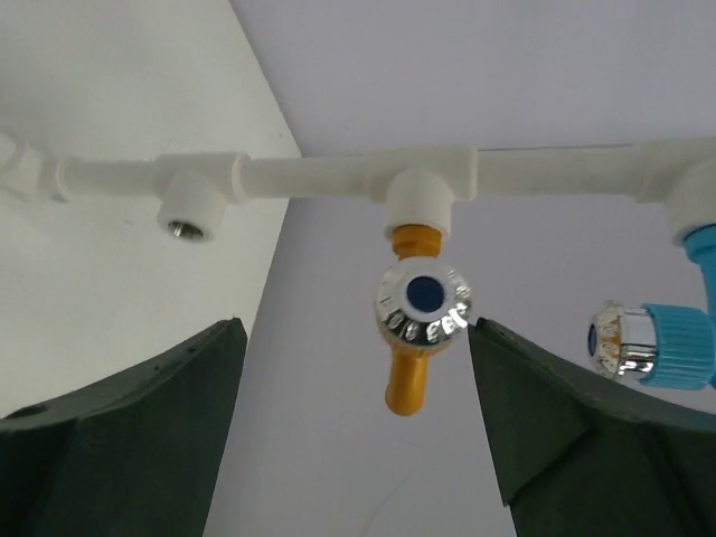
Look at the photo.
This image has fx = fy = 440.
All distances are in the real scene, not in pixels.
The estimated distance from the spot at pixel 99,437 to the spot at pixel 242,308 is 53.9 centimetres.
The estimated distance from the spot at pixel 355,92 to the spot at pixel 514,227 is 33.8 centimetres.
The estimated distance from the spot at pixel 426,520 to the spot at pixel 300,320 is 34.0 centimetres.
